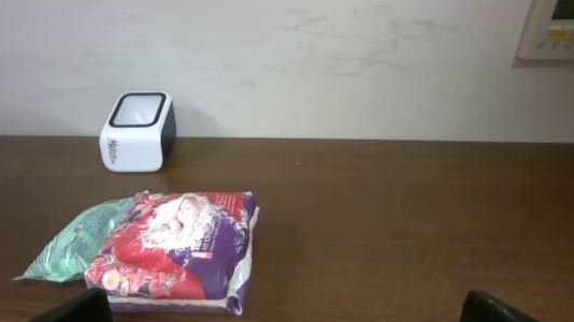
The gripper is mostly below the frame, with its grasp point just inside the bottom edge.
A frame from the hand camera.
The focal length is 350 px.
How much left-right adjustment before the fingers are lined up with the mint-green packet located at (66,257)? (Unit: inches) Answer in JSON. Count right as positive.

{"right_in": -7.4}

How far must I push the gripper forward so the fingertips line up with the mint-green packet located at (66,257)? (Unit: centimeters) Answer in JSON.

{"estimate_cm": 17.2}

